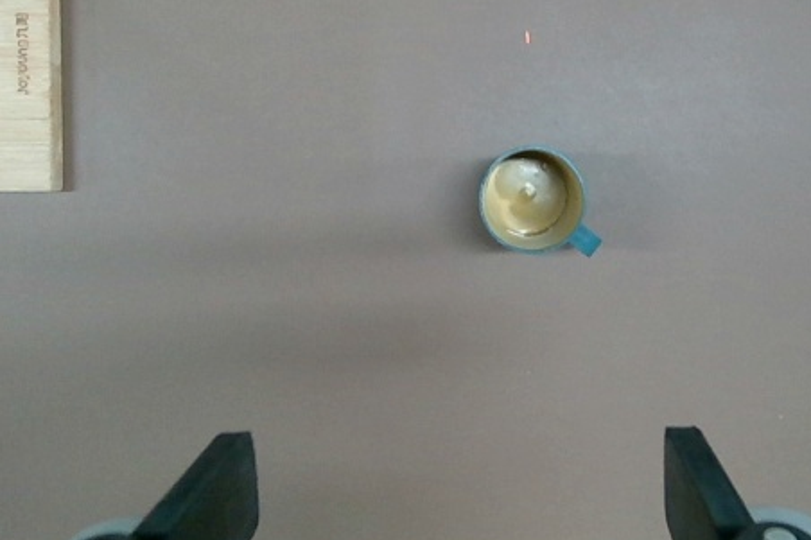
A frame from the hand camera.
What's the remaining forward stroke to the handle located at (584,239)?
42.7 centimeters from the fingertips.
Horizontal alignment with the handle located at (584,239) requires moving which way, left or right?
Going by the photo, right.
